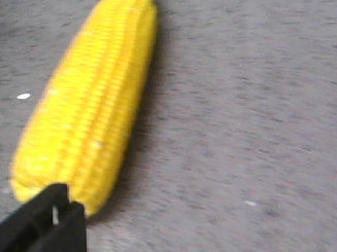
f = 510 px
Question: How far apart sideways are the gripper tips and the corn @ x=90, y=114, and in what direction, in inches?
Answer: Close to 2.8 in left.

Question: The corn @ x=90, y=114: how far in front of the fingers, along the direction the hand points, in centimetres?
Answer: 14.0 cm forward.

